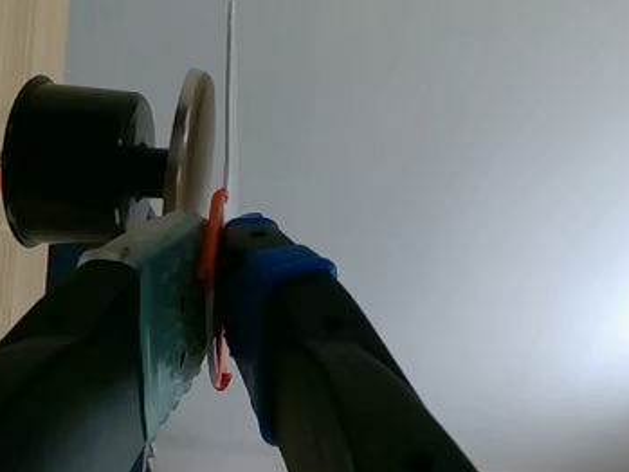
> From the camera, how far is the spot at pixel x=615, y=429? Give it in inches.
Around 98.5 in.
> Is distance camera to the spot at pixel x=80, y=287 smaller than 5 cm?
nope
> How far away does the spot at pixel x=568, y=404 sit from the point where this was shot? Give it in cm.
About 236.2 cm from the camera.
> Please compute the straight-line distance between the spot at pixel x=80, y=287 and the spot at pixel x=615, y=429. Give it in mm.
Looks like 2720 mm.
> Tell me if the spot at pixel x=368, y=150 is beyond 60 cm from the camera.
yep
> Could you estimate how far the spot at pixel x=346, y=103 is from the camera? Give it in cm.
About 136.2 cm.
